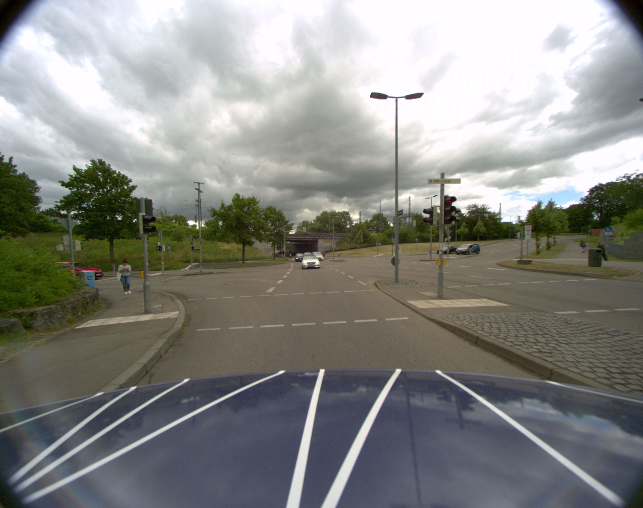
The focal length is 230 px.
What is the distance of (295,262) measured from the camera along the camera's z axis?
3970 centimetres

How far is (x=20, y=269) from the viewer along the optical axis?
5645 mm

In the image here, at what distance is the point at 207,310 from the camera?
7.55 metres

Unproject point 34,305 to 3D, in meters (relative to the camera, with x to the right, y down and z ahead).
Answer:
(-6.62, 1.14, 5.19)

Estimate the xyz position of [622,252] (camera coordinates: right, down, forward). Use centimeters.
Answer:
(2527, -30, 1902)

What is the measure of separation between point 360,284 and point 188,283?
478 inches

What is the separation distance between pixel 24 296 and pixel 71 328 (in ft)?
3.65

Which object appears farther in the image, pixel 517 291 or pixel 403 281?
pixel 403 281

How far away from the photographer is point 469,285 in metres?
9.39

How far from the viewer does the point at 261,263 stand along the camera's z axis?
34.4 m

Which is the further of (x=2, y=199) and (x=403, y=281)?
(x=2, y=199)

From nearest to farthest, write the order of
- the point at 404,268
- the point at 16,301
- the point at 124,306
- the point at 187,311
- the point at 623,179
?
the point at 16,301 < the point at 187,311 < the point at 124,306 < the point at 404,268 < the point at 623,179

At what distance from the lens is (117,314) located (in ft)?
23.3

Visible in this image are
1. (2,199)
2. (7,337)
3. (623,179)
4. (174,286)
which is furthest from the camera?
(623,179)

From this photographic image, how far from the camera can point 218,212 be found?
31354mm

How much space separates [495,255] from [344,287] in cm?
3089

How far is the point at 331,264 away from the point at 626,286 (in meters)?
22.1

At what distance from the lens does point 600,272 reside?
10.2m

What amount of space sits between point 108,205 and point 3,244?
2310cm

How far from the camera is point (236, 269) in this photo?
28150 millimetres

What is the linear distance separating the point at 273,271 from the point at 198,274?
6.90m

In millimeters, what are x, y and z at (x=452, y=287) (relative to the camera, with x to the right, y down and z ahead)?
(5275, 1263, 9153)

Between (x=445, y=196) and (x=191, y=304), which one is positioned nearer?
(x=445, y=196)
